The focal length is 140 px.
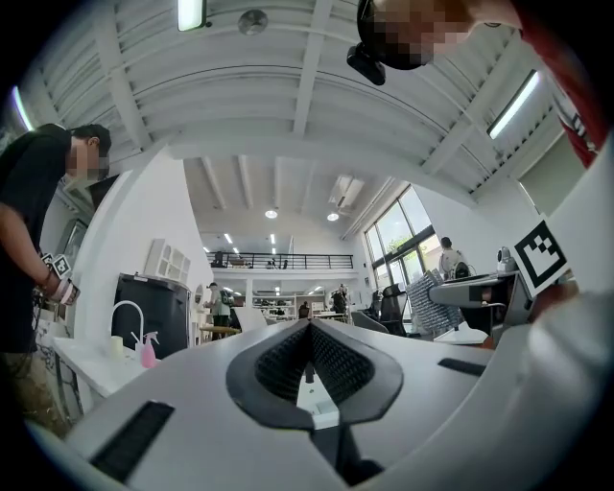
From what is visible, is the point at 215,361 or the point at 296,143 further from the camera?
the point at 296,143

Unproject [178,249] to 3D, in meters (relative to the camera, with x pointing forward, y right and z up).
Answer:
(2.224, -2.420, -0.035)

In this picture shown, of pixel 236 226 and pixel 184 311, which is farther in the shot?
pixel 236 226

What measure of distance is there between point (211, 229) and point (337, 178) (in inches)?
205.30

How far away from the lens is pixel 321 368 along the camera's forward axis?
0.273 ft

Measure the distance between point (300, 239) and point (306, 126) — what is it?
5042 millimetres

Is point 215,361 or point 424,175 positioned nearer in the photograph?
point 215,361

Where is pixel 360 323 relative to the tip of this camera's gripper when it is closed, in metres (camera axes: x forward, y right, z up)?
(0.923, 0.414, -0.546)

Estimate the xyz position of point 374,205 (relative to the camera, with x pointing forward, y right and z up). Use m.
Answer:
(4.717, 2.381, 1.489)

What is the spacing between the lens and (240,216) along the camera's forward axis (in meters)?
5.584

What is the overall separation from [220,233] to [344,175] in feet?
16.997

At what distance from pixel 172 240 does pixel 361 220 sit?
567.5 centimetres

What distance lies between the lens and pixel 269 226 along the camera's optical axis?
589.4 centimetres

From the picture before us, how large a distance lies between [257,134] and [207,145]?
506mm

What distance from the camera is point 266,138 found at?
114.1 centimetres

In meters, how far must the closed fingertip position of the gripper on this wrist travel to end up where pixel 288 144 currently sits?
1.516

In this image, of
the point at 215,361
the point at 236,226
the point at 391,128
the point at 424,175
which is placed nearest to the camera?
the point at 215,361

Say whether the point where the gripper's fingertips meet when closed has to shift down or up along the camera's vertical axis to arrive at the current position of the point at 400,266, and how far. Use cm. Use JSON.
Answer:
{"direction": "down", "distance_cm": 55.0}

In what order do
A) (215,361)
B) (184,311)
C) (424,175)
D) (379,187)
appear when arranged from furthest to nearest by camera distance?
1. (379,187)
2. (424,175)
3. (184,311)
4. (215,361)

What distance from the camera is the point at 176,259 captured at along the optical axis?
6.757 ft

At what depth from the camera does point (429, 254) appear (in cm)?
331.7

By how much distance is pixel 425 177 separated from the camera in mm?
1548

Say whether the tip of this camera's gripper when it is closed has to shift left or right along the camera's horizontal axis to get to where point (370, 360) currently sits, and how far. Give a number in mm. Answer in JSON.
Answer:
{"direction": "right", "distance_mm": 22}

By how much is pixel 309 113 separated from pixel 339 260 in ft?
18.674

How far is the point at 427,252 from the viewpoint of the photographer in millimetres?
3384

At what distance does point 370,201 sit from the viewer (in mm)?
4565

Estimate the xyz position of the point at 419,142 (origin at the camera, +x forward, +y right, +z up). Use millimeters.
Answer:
(1287, 1400, 1314)
